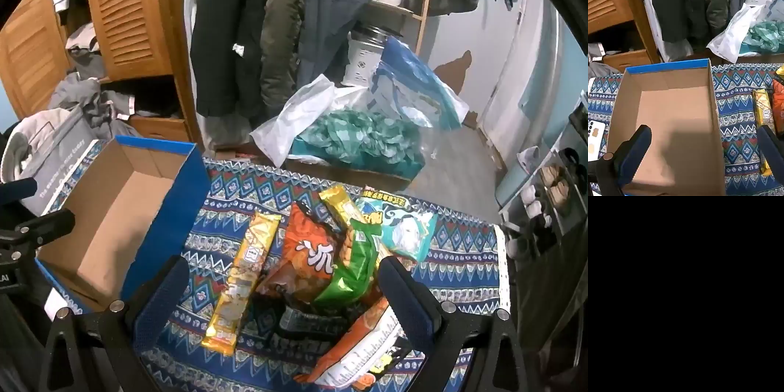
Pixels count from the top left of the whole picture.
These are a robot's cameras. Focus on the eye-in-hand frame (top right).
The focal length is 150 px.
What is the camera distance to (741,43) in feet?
1.566

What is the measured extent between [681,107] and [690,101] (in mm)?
30

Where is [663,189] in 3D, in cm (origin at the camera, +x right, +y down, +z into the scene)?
(-6.0, 21.9, 29.4)

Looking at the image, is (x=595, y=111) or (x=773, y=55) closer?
(x=595, y=111)

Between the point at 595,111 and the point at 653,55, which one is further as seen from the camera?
the point at 653,55

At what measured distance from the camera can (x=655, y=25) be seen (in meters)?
0.600

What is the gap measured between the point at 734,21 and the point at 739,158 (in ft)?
1.545

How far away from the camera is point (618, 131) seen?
0.995 feet

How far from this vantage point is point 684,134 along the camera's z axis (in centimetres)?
35.8

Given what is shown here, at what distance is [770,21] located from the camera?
1.651 ft

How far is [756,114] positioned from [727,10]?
1.359 ft

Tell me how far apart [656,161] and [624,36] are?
94.5 cm

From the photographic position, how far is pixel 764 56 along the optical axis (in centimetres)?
51.4

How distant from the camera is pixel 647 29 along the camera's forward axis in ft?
2.369

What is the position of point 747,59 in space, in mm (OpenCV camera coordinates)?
(248, -154, 527)

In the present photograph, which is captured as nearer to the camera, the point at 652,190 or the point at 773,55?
the point at 652,190

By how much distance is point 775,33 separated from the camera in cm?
43.4

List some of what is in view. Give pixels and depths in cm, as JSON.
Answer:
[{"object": "white phone", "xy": [592, 144], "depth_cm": 37.8}, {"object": "empty cardboard box", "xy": [671, 123], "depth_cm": 38.0}]
